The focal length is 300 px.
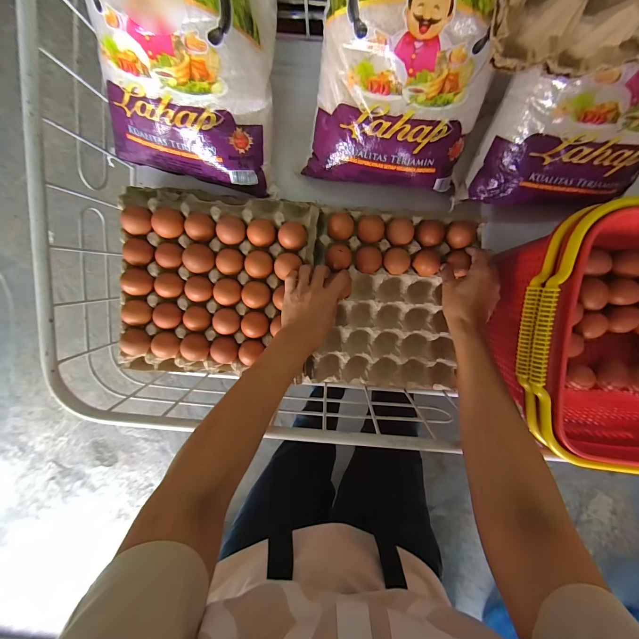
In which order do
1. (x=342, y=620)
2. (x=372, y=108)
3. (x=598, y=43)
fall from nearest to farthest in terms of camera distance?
(x=342, y=620) < (x=598, y=43) < (x=372, y=108)

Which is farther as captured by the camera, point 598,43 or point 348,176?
point 348,176

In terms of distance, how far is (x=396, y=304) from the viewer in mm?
523

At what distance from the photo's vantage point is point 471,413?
1.157 ft

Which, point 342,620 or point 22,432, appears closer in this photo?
point 342,620

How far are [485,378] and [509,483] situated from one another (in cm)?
11.3

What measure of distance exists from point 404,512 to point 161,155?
76.1 centimetres

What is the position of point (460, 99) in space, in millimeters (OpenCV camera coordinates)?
(175, -274, 370)

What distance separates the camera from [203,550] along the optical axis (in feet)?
0.799

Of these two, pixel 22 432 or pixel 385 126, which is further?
pixel 22 432

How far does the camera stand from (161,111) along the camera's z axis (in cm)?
38.7

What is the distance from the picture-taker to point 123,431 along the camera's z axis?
1292 millimetres

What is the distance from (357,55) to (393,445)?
0.479 meters

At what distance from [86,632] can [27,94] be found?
0.505 m

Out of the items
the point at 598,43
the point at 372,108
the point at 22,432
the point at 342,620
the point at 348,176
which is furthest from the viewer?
the point at 22,432

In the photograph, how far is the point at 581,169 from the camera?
408mm

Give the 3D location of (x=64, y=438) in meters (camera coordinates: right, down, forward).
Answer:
(-1.102, 0.513, 1.289)

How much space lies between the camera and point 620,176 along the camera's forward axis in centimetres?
41.5

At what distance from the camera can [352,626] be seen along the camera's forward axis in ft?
0.722

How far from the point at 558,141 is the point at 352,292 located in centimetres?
34.2

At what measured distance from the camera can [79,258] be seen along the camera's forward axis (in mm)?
427

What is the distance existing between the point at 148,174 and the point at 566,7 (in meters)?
0.576

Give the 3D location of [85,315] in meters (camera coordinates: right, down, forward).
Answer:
(-0.349, -0.006, 0.444)
